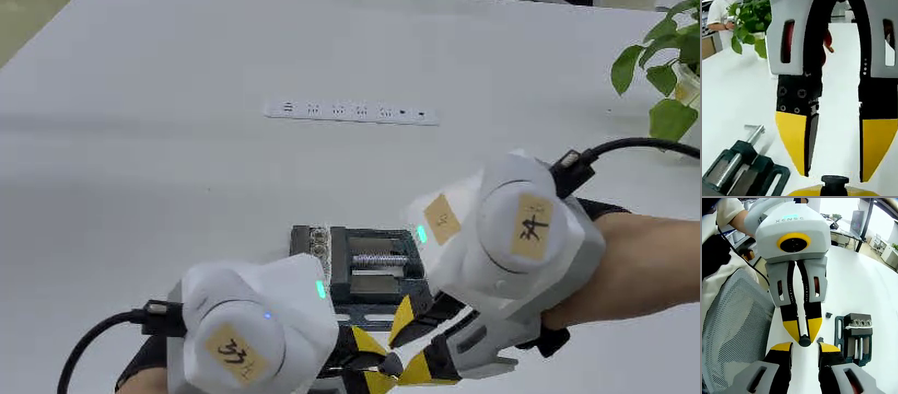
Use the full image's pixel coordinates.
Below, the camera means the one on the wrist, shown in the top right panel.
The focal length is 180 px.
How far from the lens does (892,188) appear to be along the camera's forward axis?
181 millimetres

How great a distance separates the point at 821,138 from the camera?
290 millimetres

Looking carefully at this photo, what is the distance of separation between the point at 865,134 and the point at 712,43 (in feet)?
17.914

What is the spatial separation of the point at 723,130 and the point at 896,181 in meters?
0.339

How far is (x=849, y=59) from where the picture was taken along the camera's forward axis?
0.630 metres

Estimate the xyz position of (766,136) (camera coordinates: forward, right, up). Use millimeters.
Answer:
(316, -63, -70)

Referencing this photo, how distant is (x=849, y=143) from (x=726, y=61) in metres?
0.844

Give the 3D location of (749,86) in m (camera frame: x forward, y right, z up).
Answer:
(0.533, -0.157, 0.036)

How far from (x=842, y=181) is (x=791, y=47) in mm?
89

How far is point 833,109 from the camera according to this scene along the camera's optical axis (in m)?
0.357

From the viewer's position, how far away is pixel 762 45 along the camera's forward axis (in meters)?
0.673

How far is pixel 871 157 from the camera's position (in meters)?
0.092

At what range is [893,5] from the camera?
7.6 cm

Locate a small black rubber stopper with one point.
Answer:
(834, 182)

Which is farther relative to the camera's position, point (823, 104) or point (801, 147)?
point (823, 104)

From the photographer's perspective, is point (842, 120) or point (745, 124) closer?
point (842, 120)

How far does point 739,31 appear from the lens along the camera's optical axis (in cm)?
67.2

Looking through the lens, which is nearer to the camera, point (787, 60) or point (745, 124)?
point (787, 60)
